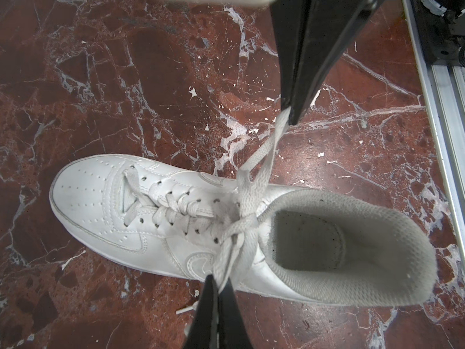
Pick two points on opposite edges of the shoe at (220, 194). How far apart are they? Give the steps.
Real size ≈ 26.3 cm
Edge pixels: (59, 172), (414, 222)
Size in pixels = √((414 - 59)² + (222 - 172)²) = 359 px
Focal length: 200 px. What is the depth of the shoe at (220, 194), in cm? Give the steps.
Depth = focal length × real size / size in pixels = 200 × 26.3 / 359 = 14.7 cm
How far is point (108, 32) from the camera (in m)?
0.272
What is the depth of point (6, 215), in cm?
21.1
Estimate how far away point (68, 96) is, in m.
0.247
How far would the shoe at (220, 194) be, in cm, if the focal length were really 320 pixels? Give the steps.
Depth = focal length × real size / size in pixels = 320 × 26.3 / 359 = 23.4 cm
